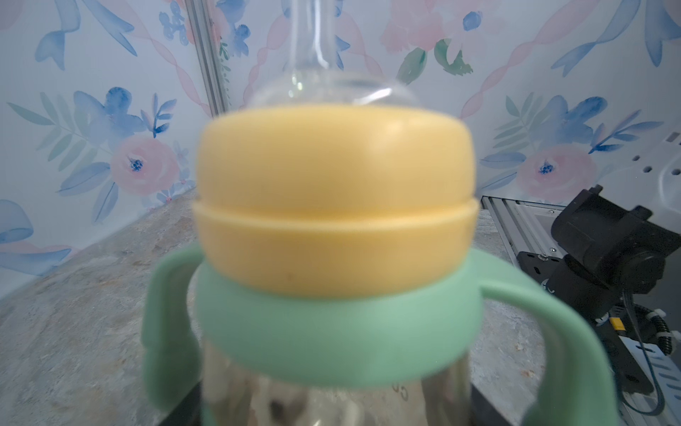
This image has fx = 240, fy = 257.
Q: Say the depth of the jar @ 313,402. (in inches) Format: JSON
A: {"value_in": 2.3}
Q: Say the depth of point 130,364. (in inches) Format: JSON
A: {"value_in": 10.4}
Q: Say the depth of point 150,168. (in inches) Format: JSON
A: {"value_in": 21.1}
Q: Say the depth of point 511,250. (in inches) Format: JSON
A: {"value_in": 16.5}
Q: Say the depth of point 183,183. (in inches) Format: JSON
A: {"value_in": 24.5}
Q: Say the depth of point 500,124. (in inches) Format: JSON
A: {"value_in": 19.5}
